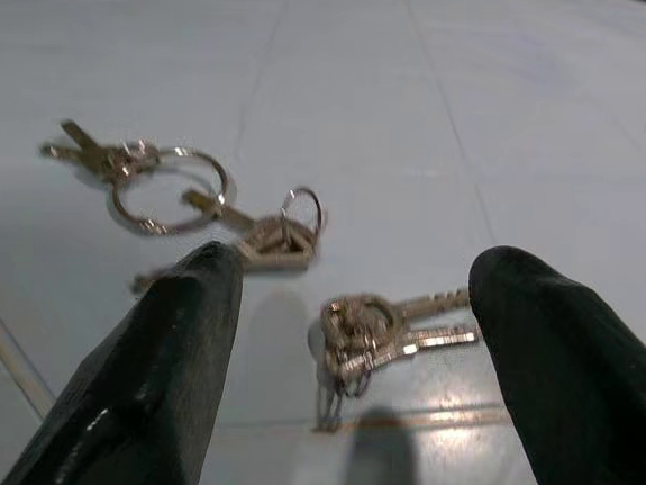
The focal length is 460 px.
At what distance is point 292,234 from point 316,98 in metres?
0.118

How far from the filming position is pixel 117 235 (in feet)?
0.509

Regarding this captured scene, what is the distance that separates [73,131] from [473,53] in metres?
0.285

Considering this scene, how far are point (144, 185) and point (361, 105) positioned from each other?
131 mm

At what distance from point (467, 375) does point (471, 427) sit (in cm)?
1.6

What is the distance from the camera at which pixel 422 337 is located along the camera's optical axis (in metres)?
0.141

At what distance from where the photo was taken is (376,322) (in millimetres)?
142

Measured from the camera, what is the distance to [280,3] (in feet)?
1.201

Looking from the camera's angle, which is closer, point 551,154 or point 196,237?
point 196,237

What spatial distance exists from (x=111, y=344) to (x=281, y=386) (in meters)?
0.066

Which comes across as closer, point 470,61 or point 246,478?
point 246,478

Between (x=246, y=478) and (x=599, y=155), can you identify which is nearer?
(x=246, y=478)

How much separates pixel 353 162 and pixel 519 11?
368 mm

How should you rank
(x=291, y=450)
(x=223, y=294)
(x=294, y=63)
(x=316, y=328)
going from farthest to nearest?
1. (x=294, y=63)
2. (x=316, y=328)
3. (x=291, y=450)
4. (x=223, y=294)

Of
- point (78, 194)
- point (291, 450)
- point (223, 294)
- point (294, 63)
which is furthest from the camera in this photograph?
point (294, 63)

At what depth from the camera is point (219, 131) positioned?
0.211 meters

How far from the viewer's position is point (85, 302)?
0.135m

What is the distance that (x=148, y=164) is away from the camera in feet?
0.597

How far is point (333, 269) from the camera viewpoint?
0.157 m

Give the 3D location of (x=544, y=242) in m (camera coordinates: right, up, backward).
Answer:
(0.090, 0.000, -0.185)

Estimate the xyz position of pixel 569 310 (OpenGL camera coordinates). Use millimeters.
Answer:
(38, -10, -71)

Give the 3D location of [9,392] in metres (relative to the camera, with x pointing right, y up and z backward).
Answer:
(-0.078, -0.037, -0.113)

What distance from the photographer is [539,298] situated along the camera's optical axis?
7.6cm
